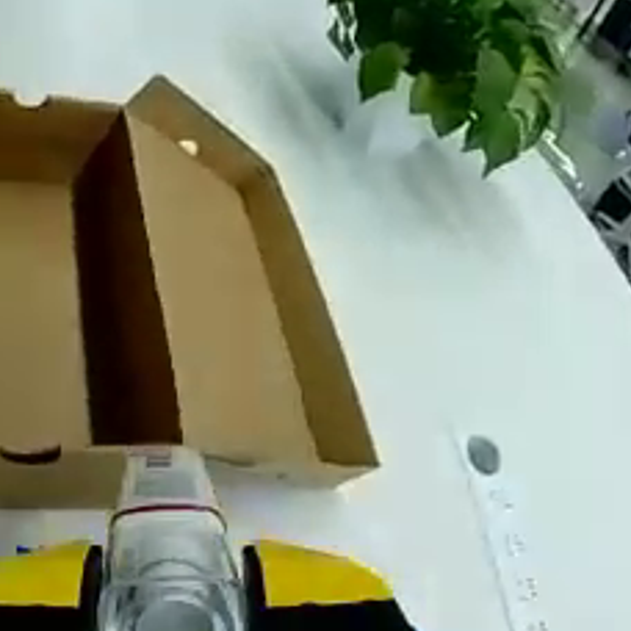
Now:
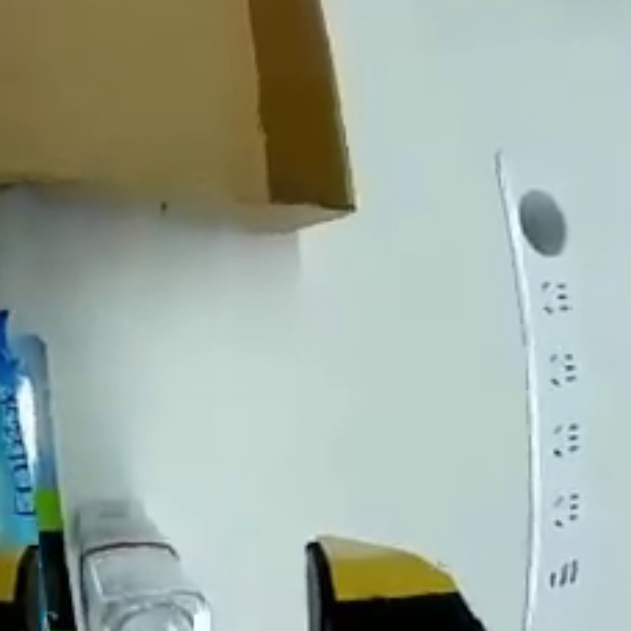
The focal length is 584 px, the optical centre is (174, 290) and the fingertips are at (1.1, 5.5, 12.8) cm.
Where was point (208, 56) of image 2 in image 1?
[272, 370]
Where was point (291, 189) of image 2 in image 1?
[333, 454]
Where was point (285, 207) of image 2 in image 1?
[331, 467]
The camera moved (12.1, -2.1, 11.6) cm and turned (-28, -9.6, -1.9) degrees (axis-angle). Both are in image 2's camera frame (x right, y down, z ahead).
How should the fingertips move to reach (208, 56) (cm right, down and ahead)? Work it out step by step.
Match in image 1: (272, 370)
Lens distortion: noticeable, but triangulation still works here
Without the rotation = (272, 370) rotated by (28, 9.6, 1.9) degrees = (389, 77)
Parallax in x = 389 - 208 = 181 px
Pixels from centre = 389 - 174 = 215 px
Depth = (focal length * move right - pixels from centre * move ahead) / parallax = (584 * 12.1 - 215 * 11.6) / 181 = (7066.4 - 2494) / 181 = 4572.4 / 181 = 25.3 cm
Right of the camera ≈ 1.6 cm
Down from the camera ≈ -10.8 cm
Offset = (right, down, depth) - fingertips = (1.6, -10.8, 25.3) - (1.1, 5.5, 12.8) = (0.5, -16.3, 12.5) cm
Between the fingers? no
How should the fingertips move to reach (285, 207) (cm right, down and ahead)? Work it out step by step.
Match in image 1: (331, 467)
Lens distortion: too large to triangulate
Depth by eye ≈ 21.2 cm
Right of the camera = (x - centre x) * depth / focal length = (285 - 174) * 21.2 / 584 = 4.0 cm
Down from the camera = (y - centre y) * depth / focal length = (207 - 290) * 21.2 / 584 = -3.0 cm
Offset = (right, down, depth) - fingertips = (4.0, -3.0, 21.2) - (1.1, 5.5, 12.8) = (2.9, -8.5, 8.4) cm
Between the fingers? no
